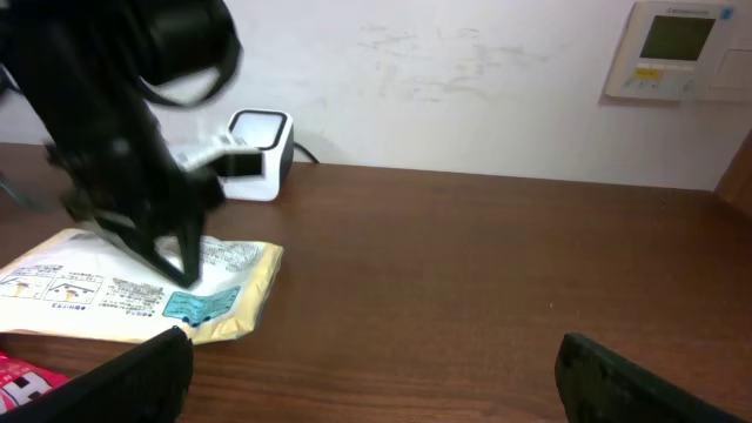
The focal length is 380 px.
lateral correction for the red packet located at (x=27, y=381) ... left
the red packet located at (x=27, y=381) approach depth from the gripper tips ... 0.099 metres
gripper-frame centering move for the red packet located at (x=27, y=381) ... left 0.218 metres / down 0.126 metres
